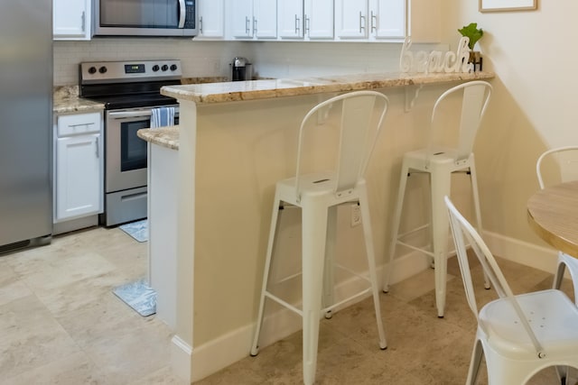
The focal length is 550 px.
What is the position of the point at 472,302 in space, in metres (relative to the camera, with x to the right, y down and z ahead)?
(0.53, 0.32, 1.57)

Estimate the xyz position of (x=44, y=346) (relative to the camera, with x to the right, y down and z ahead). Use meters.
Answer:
(-1.06, 0.67, 2.37)

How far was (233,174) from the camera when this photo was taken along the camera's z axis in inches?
84.5

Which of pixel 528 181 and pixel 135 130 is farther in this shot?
pixel 135 130

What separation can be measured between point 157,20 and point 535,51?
2.66 m

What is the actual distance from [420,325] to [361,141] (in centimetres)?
102

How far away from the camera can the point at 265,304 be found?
2.33m

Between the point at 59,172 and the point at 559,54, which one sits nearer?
the point at 559,54

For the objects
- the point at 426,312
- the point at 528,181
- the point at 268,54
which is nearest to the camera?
the point at 426,312

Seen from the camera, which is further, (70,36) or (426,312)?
(70,36)

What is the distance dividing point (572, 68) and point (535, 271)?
1.19 m

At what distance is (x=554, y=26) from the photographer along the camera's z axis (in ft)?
9.98

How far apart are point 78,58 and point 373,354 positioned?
3083 mm

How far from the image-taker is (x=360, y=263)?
288 cm

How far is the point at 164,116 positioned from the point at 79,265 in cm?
127

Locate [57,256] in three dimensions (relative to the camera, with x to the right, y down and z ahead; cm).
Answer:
(-145, 40, 342)

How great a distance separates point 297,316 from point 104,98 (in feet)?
7.81

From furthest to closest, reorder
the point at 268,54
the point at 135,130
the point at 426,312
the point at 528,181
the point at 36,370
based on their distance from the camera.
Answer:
the point at 268,54 → the point at 135,130 → the point at 528,181 → the point at 426,312 → the point at 36,370

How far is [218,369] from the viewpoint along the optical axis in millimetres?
2219

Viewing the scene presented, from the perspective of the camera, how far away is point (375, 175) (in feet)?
9.37

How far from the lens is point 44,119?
132 inches

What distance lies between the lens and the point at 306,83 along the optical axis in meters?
2.32

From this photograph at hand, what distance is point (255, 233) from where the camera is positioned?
228cm
